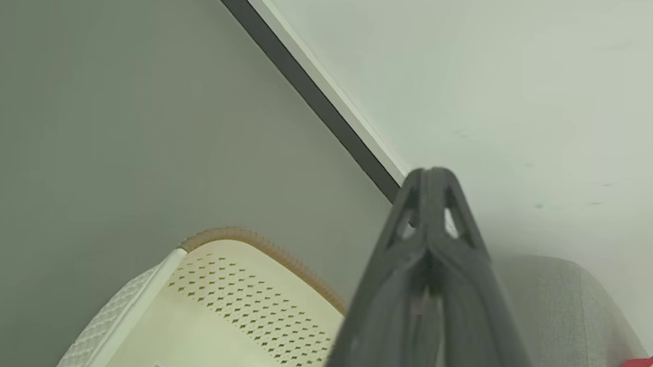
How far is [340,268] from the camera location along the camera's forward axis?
0.726m

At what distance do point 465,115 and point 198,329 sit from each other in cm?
46.4

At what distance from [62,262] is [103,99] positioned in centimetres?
18.7

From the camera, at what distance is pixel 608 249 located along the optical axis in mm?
733

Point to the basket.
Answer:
[141,329]

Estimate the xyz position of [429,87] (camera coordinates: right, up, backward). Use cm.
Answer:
(15.6, 14.8, -65.0)

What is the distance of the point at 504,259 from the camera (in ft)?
2.729

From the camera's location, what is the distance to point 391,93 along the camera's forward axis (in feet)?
2.227

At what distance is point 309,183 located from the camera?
73.4 cm

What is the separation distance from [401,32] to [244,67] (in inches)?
9.87

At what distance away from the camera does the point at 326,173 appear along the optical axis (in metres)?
0.764

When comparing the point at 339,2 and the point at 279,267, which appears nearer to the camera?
the point at 279,267

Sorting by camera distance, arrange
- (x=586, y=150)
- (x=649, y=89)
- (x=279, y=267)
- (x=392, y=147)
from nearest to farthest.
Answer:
(x=279, y=267)
(x=649, y=89)
(x=586, y=150)
(x=392, y=147)

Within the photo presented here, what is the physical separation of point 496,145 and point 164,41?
0.503 m

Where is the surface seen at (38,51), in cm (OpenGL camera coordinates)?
(-29.6, 13.8, -51.3)

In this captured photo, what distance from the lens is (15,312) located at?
0.433 meters

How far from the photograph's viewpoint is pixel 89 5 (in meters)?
0.567
